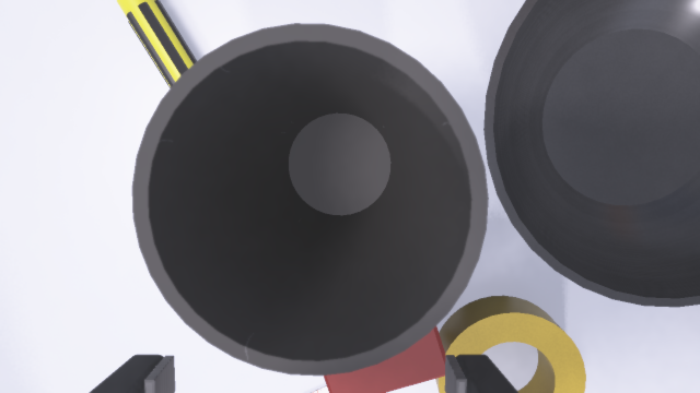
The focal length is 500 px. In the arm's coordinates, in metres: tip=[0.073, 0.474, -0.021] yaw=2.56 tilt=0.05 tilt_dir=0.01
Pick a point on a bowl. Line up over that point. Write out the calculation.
Bowl: at (603, 143)
Going straight down, the gripper lands at: (320, 329)
Gap right in the image: about 0.104 m
Gap up in the image: about 0.059 m
Image right, in the arm's axes = (cos(yaw), sin(yaw)) = (cos(2.56), sin(2.56)) = (-0.836, 0.549)
Image up, in the arm's axes = (-sin(yaw), cos(yaw)) = (-0.549, -0.836)
Move = gap right * image right + gap up * image up = 0.104 * (-0.836, 0.549) + 0.059 * (-0.549, -0.836) = (-0.119, 0.008) m
Target = tip + move = (0.073, 0.474) + (-0.119, 0.008) = (-0.046, 0.482) m
Distance to move = sqrt((-0.119)^2 + 0.008^2) = 0.119 m
Lined up to begin with (within 0.02 m)? 0.119 >= 0.02, so no
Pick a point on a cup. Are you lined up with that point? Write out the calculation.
Cup: at (310, 199)
Going straight down, the gripper lands at: (320, 329)
Gap right in the image: about -0.007 m
Gap up in the image: about 0.037 m
Image right, in the arm's axes = (cos(yaw), sin(yaw)) = (cos(2.56), sin(2.56)) = (-0.836, 0.549)
Image up, in the arm's axes = (-sin(yaw), cos(yaw)) = (-0.549, -0.836)
Move = gap right * image right + gap up * image up = -0.007 * (-0.836, 0.549) + 0.037 * (-0.549, -0.836) = (-0.014, -0.035) m
Target = tip + move = (0.073, 0.474) + (-0.014, -0.035) = (0.059, 0.439) m
Distance to move = sqrt((-0.014)^2 + (-0.035)^2) = 0.038 m
Lined up (within 0.02 m)? 0.038 >= 0.02, so no
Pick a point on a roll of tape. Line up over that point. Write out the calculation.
Roll of tape: at (520, 325)
Going straight down, the gripper lands at: (320, 329)
Gap right in the image: about 0.072 m
Gap up in the image: about -0.007 m
Image right, in the arm's axes = (cos(yaw), sin(yaw)) = (cos(2.56), sin(2.56)) = (-0.836, 0.549)
Image up, in the arm's axes = (-sin(yaw), cos(yaw)) = (-0.549, -0.836)
Move = gap right * image right + gap up * image up = 0.072 * (-0.836, 0.549) + (-0.007) * (-0.549, -0.836) = (-0.056, 0.045) m
Target = tip + move = (0.073, 0.474) + (-0.056, 0.045) = (0.017, 0.519) m
Distance to move = sqrt((-0.056)^2 + 0.045^2) = 0.072 m
Lined up to begin with (within 0.02 m)? 0.072 >= 0.02, so no
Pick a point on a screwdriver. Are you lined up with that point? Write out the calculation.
Screwdriver: at (159, 37)
Going straight down, the gripper lands at: (320, 329)
Gap right in the image: about -0.059 m
Gap up in the image: about 0.097 m
Image right, in the arm's axes = (cos(yaw), sin(yaw)) = (cos(2.56), sin(2.56)) = (-0.836, 0.549)
Image up, in the arm's axes = (-sin(yaw), cos(yaw)) = (-0.549, -0.836)
Move = gap right * image right + gap up * image up = -0.059 * (-0.836, 0.549) + 0.097 * (-0.549, -0.836) = (-0.004, -0.113) m
Target = tip + move = (0.073, 0.474) + (-0.004, -0.113) = (0.069, 0.361) m
Distance to move = sqrt((-0.004)^2 + (-0.113)^2) = 0.113 m
Lined up (within 0.02 m)? 0.113 >= 0.02, so no
